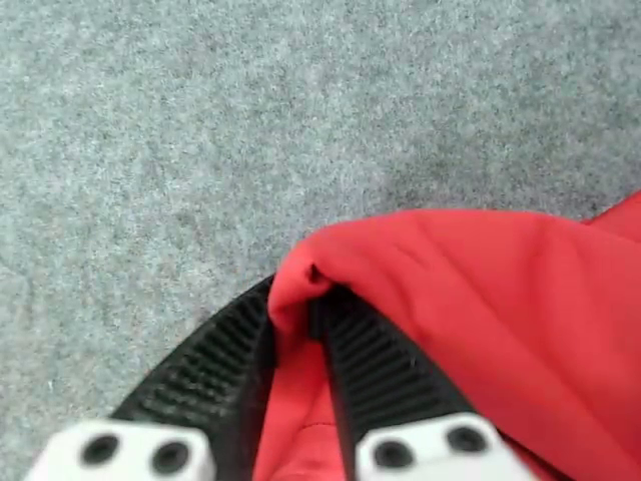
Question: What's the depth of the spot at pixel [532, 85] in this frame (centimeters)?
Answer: 17.7 centimeters.

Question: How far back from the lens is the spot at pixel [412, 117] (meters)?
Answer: 0.181 meters.

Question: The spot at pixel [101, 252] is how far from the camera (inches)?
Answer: 7.7 inches.

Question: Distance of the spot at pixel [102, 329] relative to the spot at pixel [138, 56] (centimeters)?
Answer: 11.7 centimeters.

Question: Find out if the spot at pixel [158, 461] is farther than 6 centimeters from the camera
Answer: Yes.

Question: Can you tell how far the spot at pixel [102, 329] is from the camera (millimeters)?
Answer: 194 millimeters.

